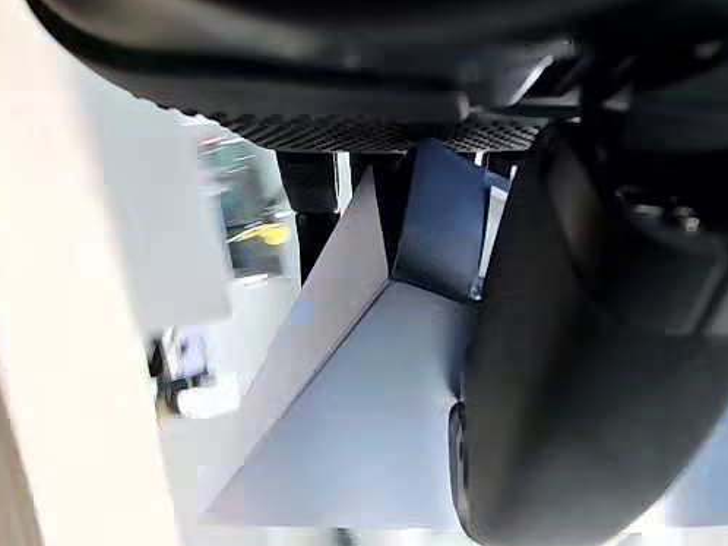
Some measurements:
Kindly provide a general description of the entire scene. Large black equipment parts fill the top and right of the view, with pale blue-grey and darker blue angular surfaces in the centre. The left side shows a bright, pale vertical band and a blurred background containing assorted small items.
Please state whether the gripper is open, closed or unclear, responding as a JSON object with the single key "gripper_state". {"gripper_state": "unclear"}
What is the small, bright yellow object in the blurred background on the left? It is too blurred to identify with confidence, and only a small yellow shape is discernible.
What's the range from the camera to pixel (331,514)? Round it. 6 in.
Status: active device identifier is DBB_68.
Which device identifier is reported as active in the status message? The active device identifier is DBB_68.
